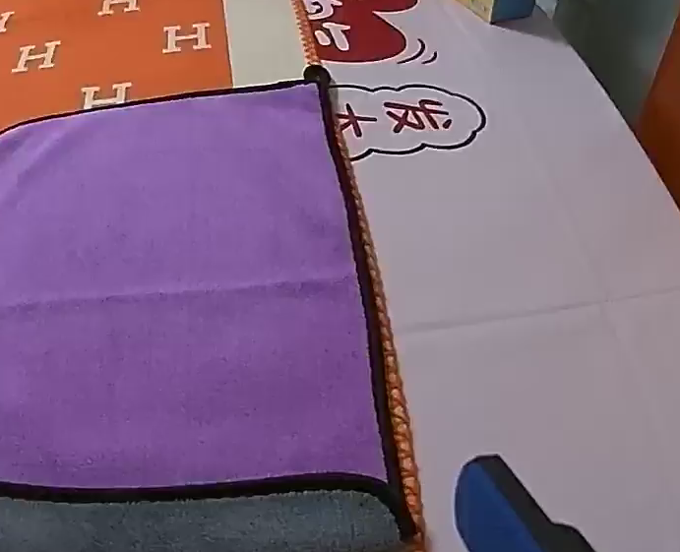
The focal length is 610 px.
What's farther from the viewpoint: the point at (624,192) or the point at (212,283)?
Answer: The point at (624,192).
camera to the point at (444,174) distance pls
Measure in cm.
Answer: Approx. 42.3 centimetres.
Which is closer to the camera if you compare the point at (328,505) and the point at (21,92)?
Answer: The point at (328,505).
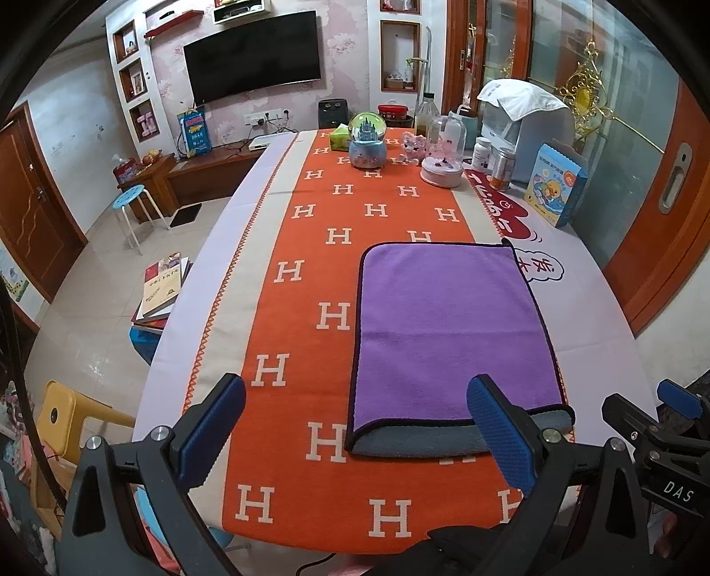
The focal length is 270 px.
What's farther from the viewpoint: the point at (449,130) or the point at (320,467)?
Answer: The point at (449,130).
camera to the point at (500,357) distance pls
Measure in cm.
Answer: Approx. 32.5 centimetres.
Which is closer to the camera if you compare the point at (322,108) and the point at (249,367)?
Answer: The point at (249,367).
